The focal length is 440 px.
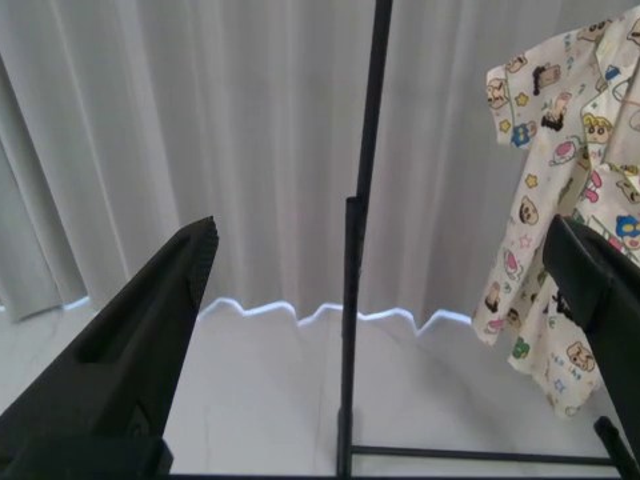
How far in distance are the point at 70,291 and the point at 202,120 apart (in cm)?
77.0

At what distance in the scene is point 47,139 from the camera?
1.217 m

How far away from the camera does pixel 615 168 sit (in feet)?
1.929

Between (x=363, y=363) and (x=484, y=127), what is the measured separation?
77.7 cm

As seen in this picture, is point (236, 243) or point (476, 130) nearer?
point (476, 130)

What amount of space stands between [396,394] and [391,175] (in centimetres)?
63.7

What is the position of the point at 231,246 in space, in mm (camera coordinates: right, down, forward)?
(-280, 20, 1409)

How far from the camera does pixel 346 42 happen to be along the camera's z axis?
1.098m

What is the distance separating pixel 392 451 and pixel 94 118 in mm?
1162

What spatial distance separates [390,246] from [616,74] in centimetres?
88.3

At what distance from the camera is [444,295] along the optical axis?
4.809ft

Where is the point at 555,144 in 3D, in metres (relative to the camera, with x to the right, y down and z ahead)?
(0.370, -0.150, 0.653)

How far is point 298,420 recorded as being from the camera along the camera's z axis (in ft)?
3.804

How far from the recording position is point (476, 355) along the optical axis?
1346mm

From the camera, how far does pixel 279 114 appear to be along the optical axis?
120.5 centimetres

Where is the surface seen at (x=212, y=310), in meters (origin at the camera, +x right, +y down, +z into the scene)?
(-0.362, 0.240, 1.499)

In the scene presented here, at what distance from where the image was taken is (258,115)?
120.6 centimetres

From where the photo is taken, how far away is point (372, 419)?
3.801ft

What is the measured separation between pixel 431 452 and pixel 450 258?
59.1 cm

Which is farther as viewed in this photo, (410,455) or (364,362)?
(364,362)
